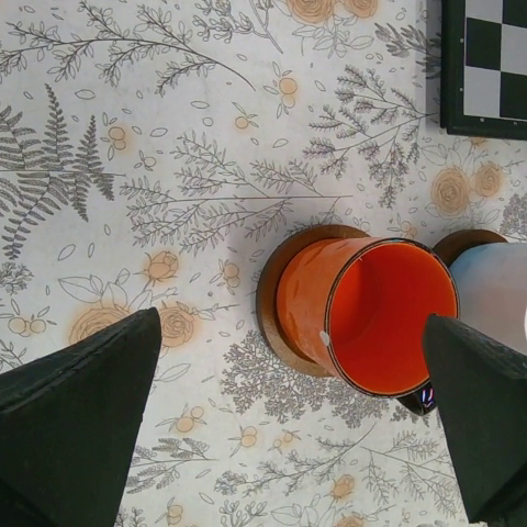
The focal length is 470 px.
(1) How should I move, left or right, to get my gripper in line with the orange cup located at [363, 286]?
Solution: right
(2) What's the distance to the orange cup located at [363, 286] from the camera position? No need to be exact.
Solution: 0.34m from the camera.
